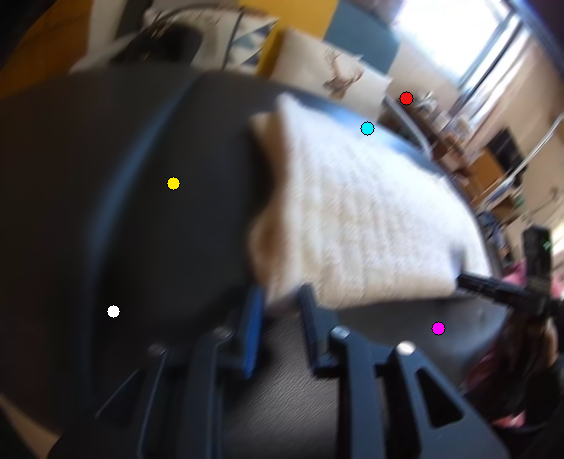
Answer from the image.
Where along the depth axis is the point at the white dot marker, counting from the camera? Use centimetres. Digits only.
10.2
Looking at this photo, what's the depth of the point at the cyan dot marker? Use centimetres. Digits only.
38.3
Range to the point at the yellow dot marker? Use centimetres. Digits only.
16.4
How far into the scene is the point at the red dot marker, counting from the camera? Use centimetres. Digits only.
104.5
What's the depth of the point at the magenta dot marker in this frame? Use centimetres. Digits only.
18.8
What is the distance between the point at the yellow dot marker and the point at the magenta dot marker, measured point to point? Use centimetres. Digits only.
31.7
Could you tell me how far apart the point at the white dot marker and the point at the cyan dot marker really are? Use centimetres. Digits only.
48.4
